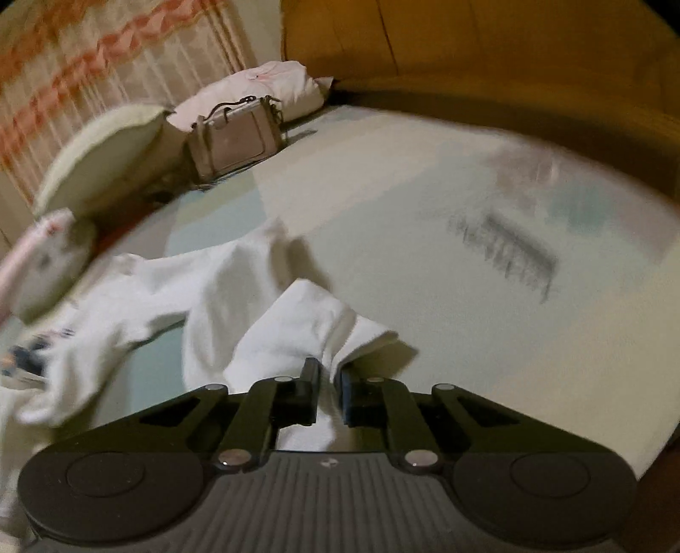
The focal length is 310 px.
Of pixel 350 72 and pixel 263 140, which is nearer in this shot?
pixel 263 140

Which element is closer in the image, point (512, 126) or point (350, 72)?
point (512, 126)

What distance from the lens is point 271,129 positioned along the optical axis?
1.926 ft

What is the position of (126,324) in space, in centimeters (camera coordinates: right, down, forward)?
(-21.9, 3.4, 29.4)

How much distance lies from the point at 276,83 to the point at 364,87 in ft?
0.796

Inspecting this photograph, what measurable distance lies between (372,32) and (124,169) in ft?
2.178

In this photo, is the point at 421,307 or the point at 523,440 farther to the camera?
the point at 421,307

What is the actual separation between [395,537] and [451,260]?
0.636 ft

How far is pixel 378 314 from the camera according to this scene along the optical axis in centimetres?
19.8

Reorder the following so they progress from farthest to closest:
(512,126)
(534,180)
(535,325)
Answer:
1. (512,126)
2. (534,180)
3. (535,325)

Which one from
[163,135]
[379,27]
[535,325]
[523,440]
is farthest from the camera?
[163,135]

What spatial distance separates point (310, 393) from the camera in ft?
0.316

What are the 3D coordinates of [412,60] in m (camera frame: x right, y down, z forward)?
(0.151, -0.415, 0.443)

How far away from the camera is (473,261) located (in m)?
0.198

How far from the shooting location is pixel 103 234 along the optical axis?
0.713m

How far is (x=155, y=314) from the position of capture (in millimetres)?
284

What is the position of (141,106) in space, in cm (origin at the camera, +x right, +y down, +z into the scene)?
(-43.6, -43.6, 55.2)

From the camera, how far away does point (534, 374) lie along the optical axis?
0.432ft

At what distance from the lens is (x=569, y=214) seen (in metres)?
0.191

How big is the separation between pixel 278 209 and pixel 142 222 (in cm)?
46.4

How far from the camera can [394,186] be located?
320 millimetres

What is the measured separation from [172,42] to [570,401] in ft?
9.215

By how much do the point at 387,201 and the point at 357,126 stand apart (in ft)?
1.161
